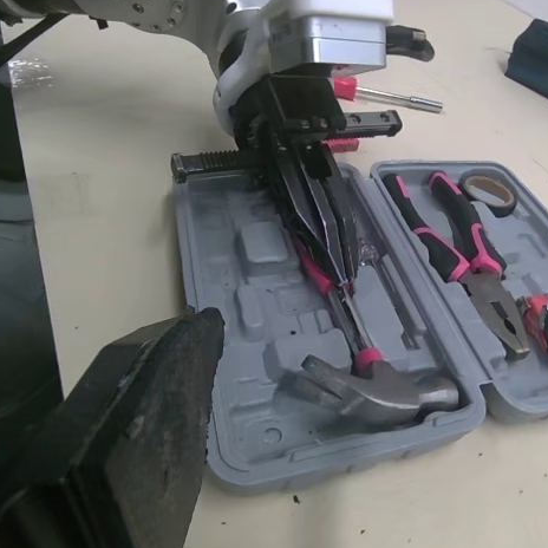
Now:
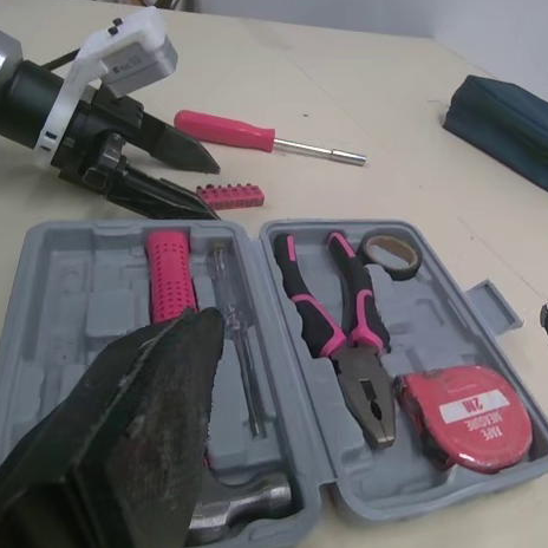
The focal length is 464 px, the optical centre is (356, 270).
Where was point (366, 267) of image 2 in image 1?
[472, 203]
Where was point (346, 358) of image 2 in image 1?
[474, 282]
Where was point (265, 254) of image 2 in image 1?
[381, 192]
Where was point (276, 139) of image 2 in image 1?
[358, 87]
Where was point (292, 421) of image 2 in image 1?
[443, 333]
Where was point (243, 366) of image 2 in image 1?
[388, 289]
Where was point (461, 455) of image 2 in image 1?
out of view
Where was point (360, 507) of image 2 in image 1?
[517, 402]
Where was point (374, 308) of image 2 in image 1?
[487, 240]
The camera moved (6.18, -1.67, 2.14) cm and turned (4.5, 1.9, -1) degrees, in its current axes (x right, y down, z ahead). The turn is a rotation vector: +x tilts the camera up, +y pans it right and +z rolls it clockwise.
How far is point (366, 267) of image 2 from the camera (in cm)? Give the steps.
Same point in image 1: (472, 203)
Lens distortion: small
With the camera's turn undone = (472, 203) rotated by (-4.5, -1.9, 1) degrees = (456, 242)
Disparity in x = 456 - 366 = 90 px
Pixels from centre = 456 - 356 = 100 px
Depth = (focal length * move right - pixels from centre * move ahead) / disparity = (464 * 6.18 - 100 * 2.14) / 90 = (2867.52 - 214) / 90 = 2653.52 / 90 = 29.5 cm
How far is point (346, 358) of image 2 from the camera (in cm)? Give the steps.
Same point in image 1: (474, 282)
Lens distortion: small
With the camera's turn undone = (474, 282) rotated by (-4.5, -1.9, 1) degrees = (458, 320)
Disparity in x = 458 - 346 = 112 px
Pixels from centre = 458 - 356 = 102 px
Depth = (focal length * move right - pixels from centre * move ahead) / disparity = (464 * 6.18 - 102 * 2.14) / 112 = (2867.52 - 218.28) / 112 = 2649.24 / 112 = 23.7 cm
